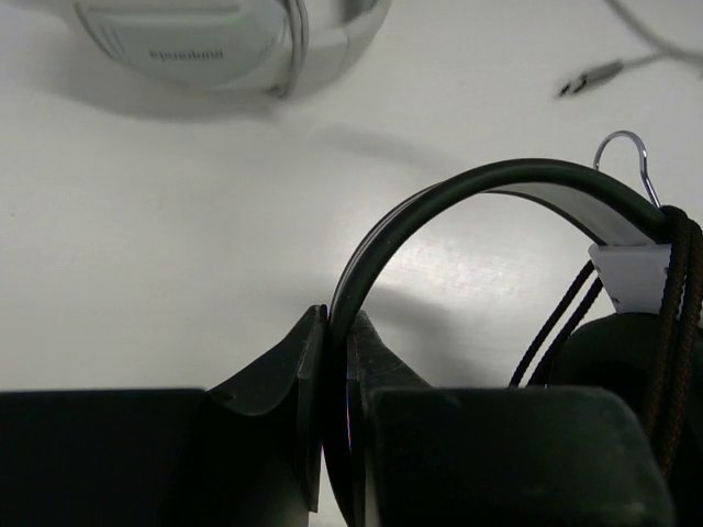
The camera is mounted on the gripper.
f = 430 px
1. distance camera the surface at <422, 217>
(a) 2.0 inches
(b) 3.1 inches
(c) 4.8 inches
c
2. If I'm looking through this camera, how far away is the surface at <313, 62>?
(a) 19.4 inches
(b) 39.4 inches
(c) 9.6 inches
c
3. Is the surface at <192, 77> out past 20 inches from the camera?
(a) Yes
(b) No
b
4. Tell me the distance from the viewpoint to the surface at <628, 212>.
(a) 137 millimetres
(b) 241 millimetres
a
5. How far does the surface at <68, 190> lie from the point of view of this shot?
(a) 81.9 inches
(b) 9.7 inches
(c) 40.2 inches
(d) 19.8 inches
b
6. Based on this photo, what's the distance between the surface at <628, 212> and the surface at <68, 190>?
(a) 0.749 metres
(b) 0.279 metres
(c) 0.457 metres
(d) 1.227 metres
b
